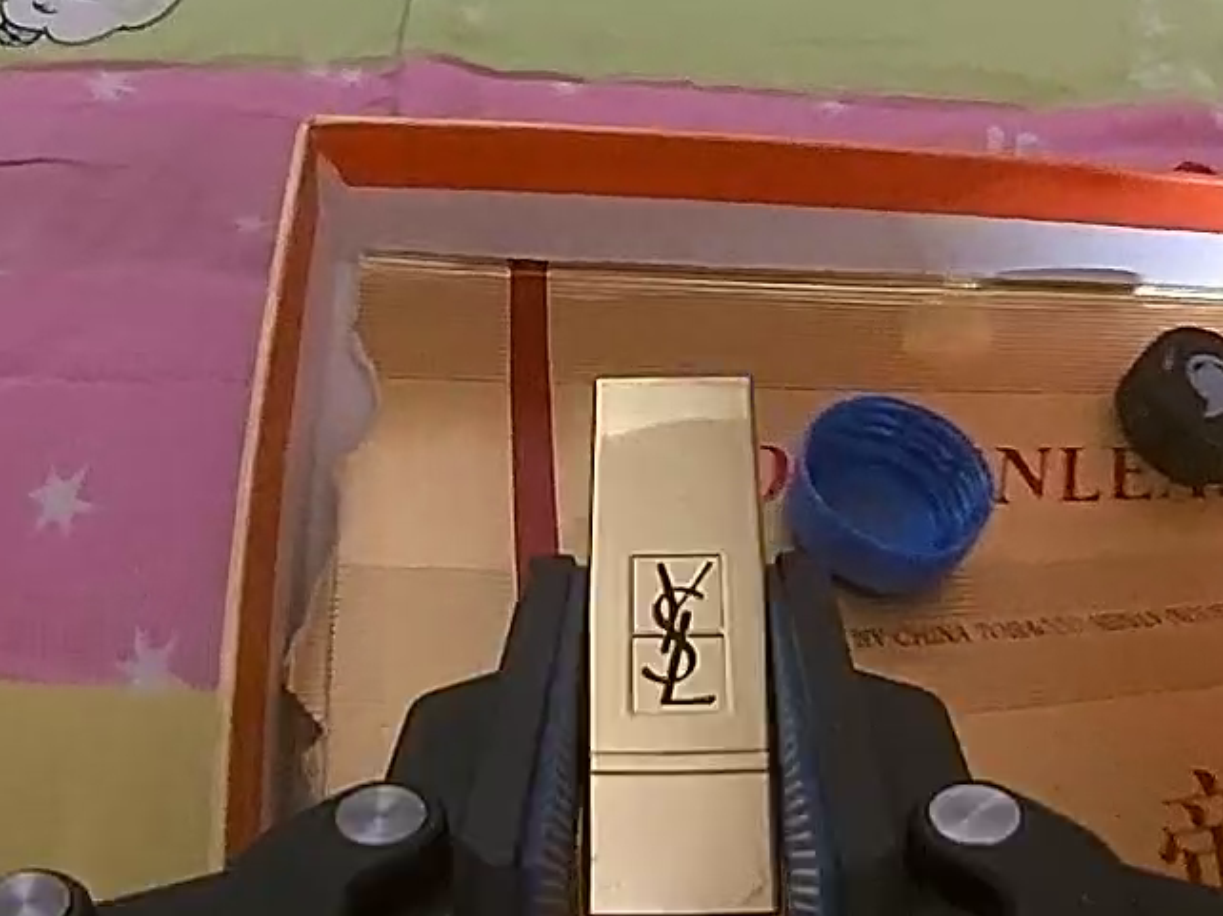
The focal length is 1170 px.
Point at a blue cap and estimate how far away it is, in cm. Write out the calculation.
Pixel: (888, 490)
Endpoints: (795, 466), (984, 530)
Span in pixels = √((984 - 795)² + (530 - 466)²) = 200 px
Actual span ≈ 3.0 cm
Depth = focal length × actual span / span in pixels = 1170 × 3.0 / 200 = 17.6 cm
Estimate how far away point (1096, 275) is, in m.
0.22
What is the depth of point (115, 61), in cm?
21.9
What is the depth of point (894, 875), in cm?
7.6
